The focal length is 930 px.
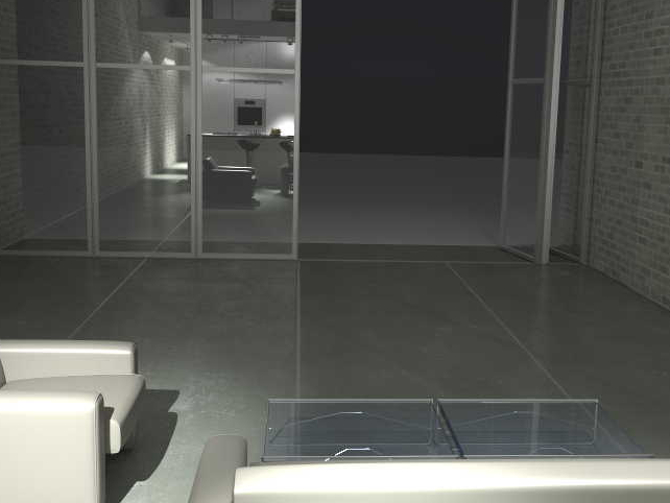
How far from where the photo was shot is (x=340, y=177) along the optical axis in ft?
70.0

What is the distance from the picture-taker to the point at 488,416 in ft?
14.3

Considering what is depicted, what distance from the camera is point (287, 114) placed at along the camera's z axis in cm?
987

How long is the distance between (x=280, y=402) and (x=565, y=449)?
1390 mm

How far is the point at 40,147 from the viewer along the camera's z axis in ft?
32.3

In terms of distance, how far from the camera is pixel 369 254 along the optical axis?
1063 centimetres

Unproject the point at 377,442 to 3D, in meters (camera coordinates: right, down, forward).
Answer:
(0.18, 0.83, 3.99)

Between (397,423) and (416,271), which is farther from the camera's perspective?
(416,271)

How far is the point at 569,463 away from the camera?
2.59 metres

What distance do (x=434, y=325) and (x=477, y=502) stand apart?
15.6 feet

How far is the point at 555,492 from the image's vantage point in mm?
2521

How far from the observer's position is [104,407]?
12.9 ft

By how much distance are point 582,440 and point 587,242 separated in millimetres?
6465

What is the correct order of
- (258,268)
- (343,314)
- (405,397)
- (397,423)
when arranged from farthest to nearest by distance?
1. (258,268)
2. (343,314)
3. (405,397)
4. (397,423)

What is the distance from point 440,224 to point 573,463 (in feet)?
35.7

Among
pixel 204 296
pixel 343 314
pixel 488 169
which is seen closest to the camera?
pixel 343 314

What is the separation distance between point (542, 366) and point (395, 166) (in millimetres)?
19881

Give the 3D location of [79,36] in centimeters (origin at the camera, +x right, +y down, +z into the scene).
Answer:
(-261, -221, 967)

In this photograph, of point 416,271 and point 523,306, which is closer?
point 523,306

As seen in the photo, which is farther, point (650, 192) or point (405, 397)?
point (650, 192)

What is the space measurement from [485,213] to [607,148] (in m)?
5.35

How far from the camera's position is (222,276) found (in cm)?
912

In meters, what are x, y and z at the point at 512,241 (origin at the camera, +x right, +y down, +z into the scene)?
(2.11, -0.12, 10.87)
